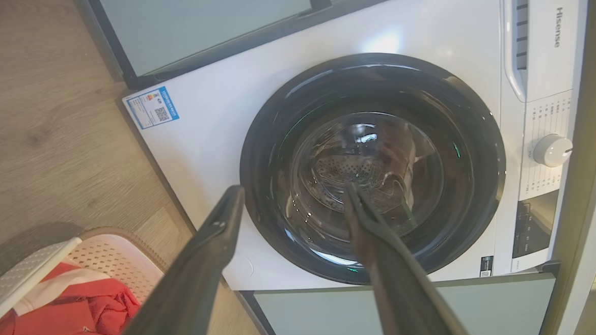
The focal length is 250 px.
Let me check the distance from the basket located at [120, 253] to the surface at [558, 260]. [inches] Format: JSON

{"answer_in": 36.1}

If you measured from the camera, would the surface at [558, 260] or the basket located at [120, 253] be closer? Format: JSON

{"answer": "basket located at [120, 253]"}

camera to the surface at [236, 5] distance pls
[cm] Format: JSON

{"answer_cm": 39.2}

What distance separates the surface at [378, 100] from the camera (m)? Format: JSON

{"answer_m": 0.401}

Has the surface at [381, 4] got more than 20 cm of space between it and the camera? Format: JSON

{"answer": true}

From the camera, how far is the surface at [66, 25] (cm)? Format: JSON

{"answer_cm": 45.7}

